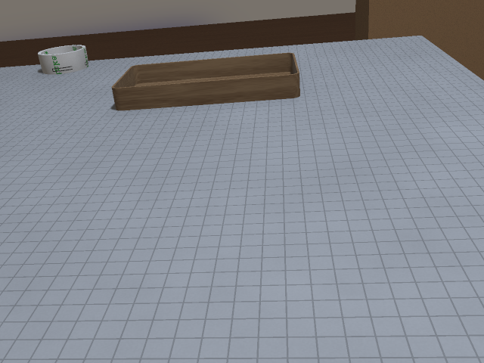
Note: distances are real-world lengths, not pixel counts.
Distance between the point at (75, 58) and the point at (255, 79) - 9.7 inches
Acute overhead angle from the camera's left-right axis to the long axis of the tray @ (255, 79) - 2 degrees
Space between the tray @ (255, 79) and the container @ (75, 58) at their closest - 4.5 inches
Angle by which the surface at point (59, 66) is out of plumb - 3 degrees
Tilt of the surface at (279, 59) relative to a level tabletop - 90 degrees
